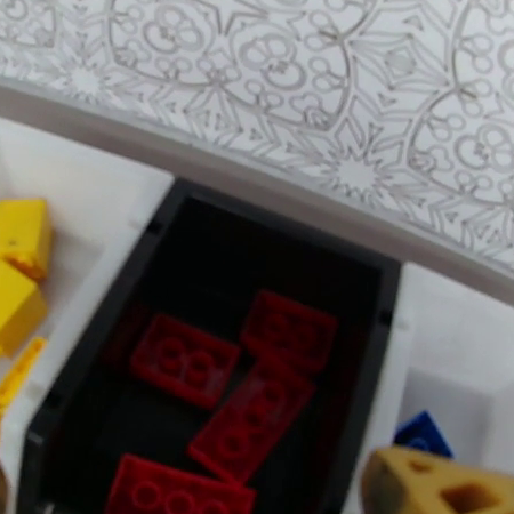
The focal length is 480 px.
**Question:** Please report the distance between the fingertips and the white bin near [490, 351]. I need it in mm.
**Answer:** 209 millimeters.

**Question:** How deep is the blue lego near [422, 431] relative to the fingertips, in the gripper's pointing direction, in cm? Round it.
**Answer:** Close to 8 centimeters.

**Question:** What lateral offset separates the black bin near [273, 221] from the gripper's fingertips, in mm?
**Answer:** It comes to 38 millimeters to the right.

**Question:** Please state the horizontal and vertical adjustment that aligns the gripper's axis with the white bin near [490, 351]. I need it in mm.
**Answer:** The sideways and vertical offset from the gripper's axis to the white bin near [490, 351] is 165 millimeters to the right and 67 millimeters down.

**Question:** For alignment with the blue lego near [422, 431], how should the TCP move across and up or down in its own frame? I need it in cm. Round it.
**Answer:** It's 11 centimeters to the right and 9 centimeters down.

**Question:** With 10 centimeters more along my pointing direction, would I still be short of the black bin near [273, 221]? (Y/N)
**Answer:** Y

